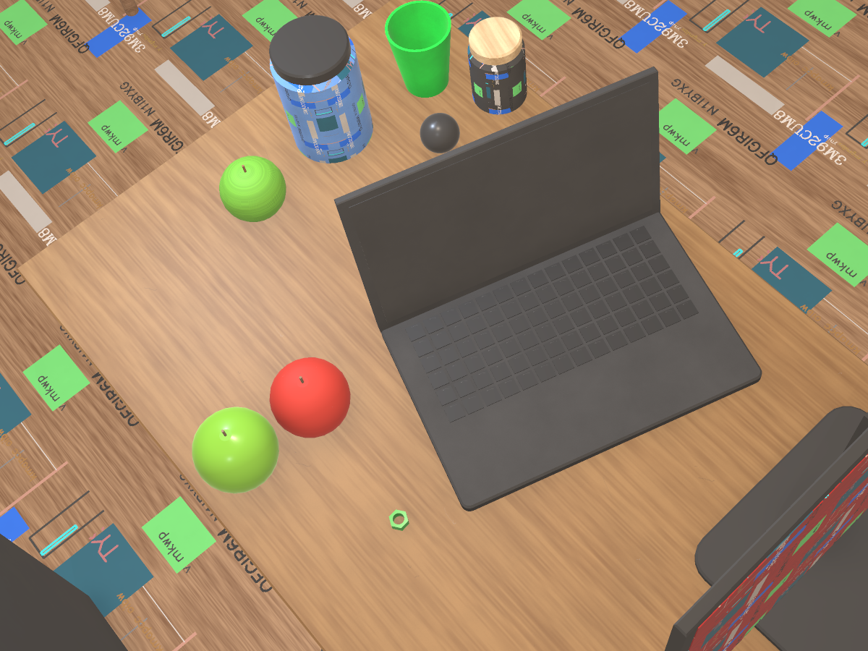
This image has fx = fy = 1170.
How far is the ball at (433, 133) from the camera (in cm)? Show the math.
Physical size ≈ 4.2 cm
Edge pixels: (419, 133), (459, 133)
Size in the image = 459 − 419 = 40 px
Depth = focal length × physical size ÷ size in the image = 1170 × 4.2 ÷ 40 = 122.8 cm
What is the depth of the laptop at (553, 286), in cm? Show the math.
Physical size ≈ 30.7 cm
Edge pixels: (490, 134), (619, 443)
Size in the image = √((619 − 490)² + (443 − 134)²) = 335 px
Depth = focal length × physical size ÷ size in the image = 1170 × 30.7 ÷ 335 = 107.2 cm
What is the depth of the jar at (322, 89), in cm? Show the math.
Physical size ≈ 15.9 cm
Edge pixels: (298, 17), (346, 159)
Size in the image = √((346 − 298)² + (159 − 17)²) = 150 px
Depth = focal length × physical size ÷ size in the image = 1170 × 15.9 ÷ 150 = 124.0 cm
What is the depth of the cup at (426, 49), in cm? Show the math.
Physical size ≈ 6.1 cm
Edge pixels: (391, 49), (449, 49)
Size in the image = 449 − 391 = 58 px
Depth = focal length × physical size ÷ size in the image = 1170 × 6.1 ÷ 58 = 123.1 cm
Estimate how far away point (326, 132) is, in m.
1.210
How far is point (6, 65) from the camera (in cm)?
242.6
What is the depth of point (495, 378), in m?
1.114
